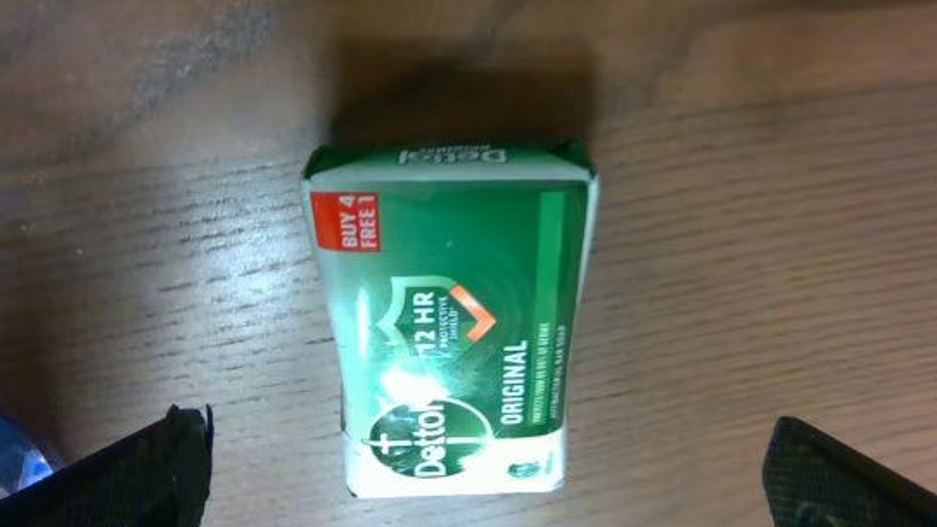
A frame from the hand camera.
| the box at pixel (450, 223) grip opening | 0.048 m |
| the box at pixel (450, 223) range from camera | 0.102 m |
